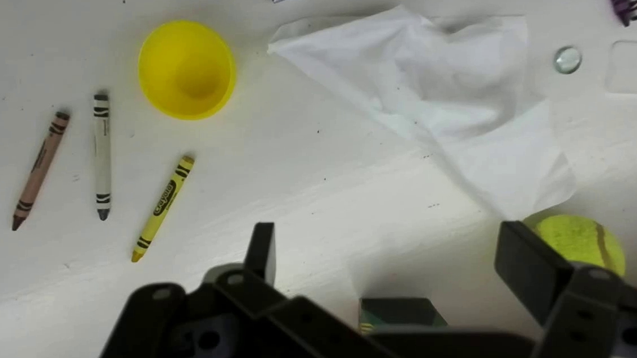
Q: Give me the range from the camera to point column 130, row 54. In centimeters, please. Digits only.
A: 28.3
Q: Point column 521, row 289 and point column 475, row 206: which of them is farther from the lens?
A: point column 475, row 206
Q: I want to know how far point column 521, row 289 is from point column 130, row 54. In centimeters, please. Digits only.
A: 27.2
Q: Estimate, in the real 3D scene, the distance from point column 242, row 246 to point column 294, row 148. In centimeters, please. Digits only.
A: 8.4
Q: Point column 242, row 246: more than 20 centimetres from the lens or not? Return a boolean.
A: True
